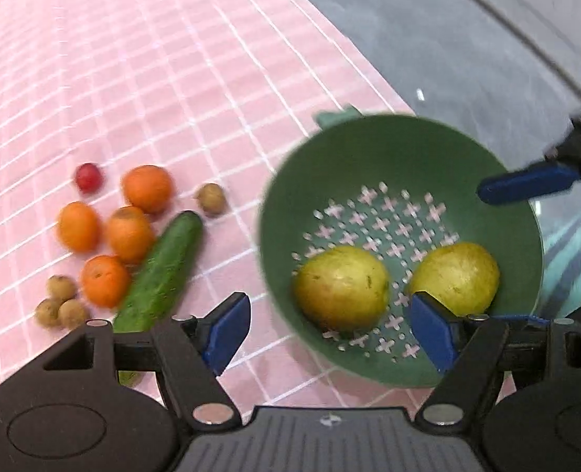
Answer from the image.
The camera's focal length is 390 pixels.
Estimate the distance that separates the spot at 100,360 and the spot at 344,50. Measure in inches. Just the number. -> 16.7
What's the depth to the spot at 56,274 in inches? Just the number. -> 12.4
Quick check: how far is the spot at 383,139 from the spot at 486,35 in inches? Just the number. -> 41.6
